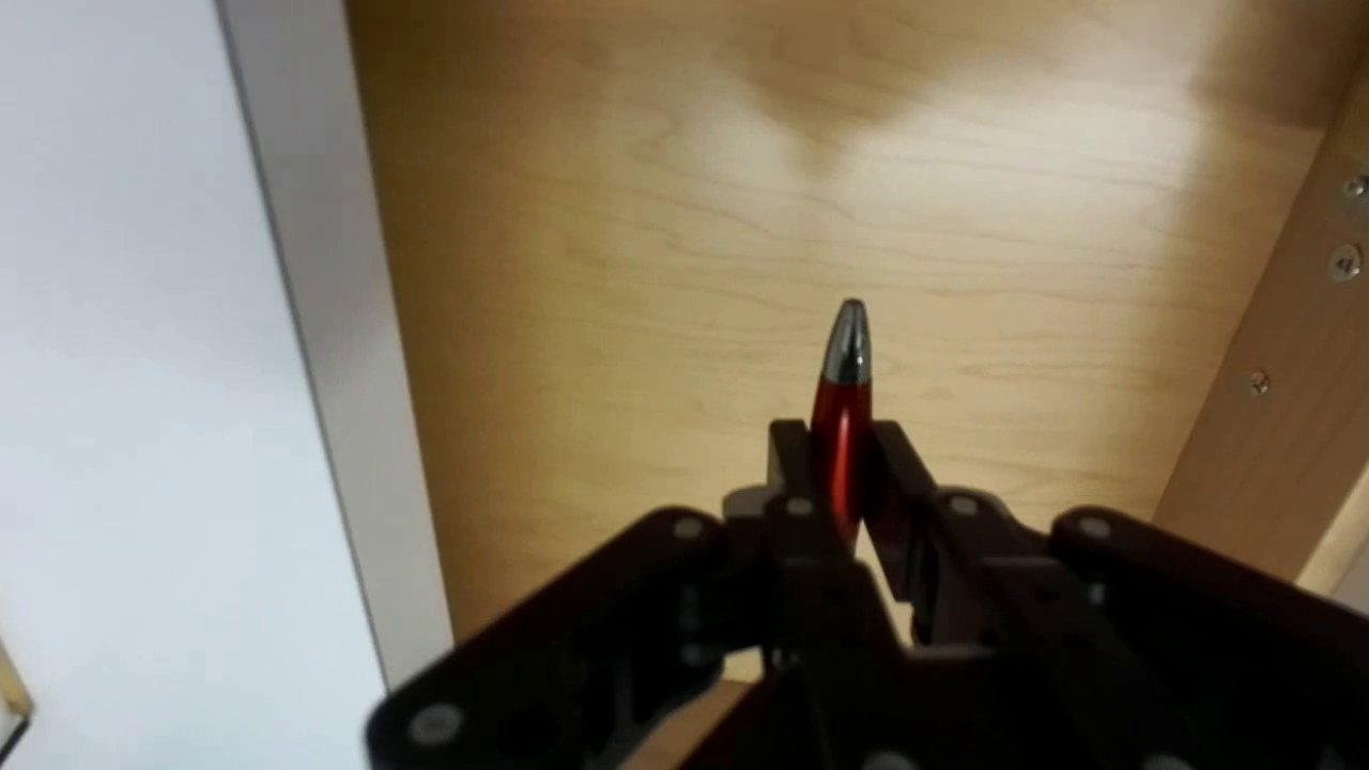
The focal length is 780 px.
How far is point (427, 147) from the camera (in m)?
0.299
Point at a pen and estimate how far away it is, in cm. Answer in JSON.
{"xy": [843, 412], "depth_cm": 15.8}
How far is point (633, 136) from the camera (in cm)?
28.8
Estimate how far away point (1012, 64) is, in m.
0.261
